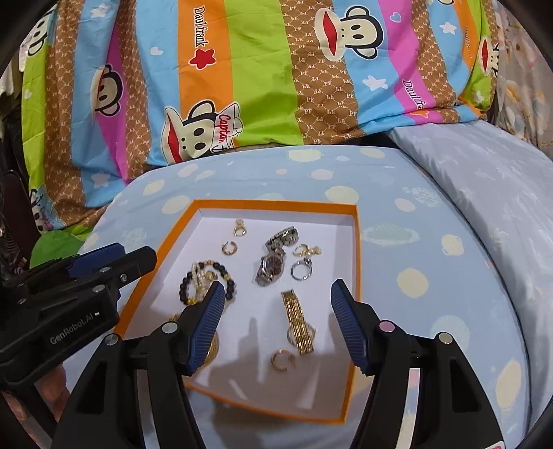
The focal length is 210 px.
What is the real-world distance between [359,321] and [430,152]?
14.72 inches

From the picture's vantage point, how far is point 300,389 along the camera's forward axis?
0.131 metres

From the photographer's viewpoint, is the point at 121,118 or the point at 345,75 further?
the point at 121,118

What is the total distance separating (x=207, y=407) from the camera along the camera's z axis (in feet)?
0.404

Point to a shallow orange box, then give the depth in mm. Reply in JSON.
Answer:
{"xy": [356, 249], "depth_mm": 206}

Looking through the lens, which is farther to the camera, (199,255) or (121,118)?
(121,118)

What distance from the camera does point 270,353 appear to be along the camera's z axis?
0.508 feet

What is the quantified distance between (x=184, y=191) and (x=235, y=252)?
189 mm

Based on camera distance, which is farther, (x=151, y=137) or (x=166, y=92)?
(x=151, y=137)

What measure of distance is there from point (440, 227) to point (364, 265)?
0.131 m

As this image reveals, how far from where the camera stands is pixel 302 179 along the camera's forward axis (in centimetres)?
32.7

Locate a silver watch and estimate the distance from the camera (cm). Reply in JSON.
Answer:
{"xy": [272, 264], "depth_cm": 20.6}

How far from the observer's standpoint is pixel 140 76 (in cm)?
38.6

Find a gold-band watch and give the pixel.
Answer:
(298, 321)

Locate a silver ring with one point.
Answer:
[299,269]

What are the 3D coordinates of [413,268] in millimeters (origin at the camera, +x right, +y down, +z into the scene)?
(142, 38, 190)

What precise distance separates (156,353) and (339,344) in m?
0.142

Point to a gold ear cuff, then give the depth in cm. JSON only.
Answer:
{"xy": [282, 359], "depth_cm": 15.0}

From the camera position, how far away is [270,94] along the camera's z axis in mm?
415

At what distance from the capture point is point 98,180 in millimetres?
461

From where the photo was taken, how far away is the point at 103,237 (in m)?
0.298

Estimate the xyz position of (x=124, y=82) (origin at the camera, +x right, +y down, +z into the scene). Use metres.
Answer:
(-0.477, -0.469, 0.411)

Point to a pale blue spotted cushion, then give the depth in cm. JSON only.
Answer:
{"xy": [414, 241], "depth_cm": 21.3}
